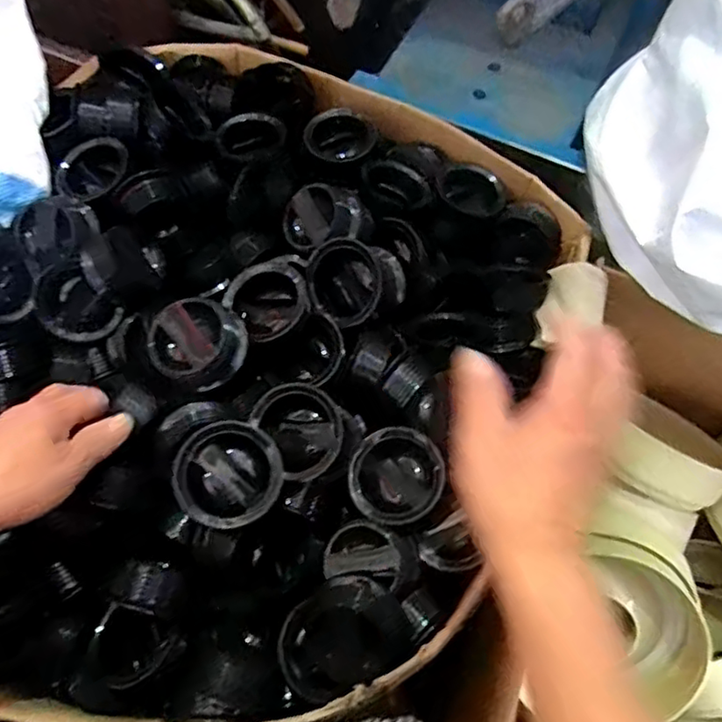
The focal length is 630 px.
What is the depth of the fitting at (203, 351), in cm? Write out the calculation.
Edges: (145, 345), (248, 345)
True size ≈ 7.5 cm
Size in the image = 248 − 145 = 103 px
Depth = focal length × true size / size in the image = 630 × 7.5 / 103 = 45.9 cm
